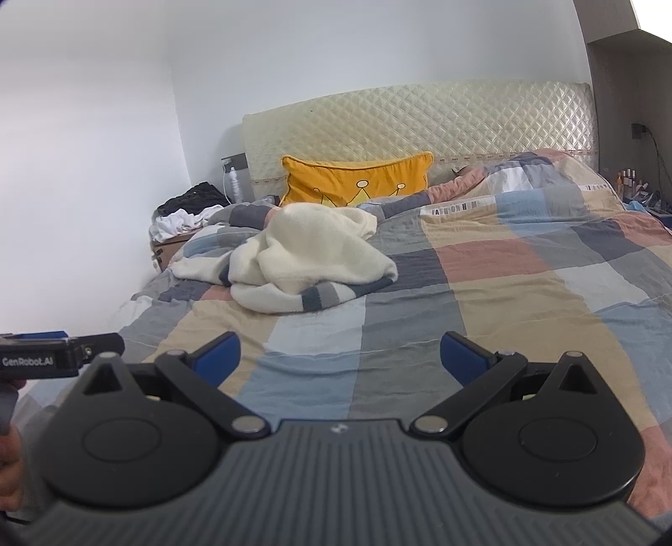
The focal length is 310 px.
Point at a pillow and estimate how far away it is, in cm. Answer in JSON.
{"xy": [327, 182], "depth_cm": 126.9}
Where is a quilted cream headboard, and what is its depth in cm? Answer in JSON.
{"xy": [465, 122], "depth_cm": 120.2}
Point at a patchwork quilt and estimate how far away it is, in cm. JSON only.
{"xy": [526, 255], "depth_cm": 61.9}
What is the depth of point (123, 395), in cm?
5.5
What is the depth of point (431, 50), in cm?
121.2
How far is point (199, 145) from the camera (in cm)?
163.3
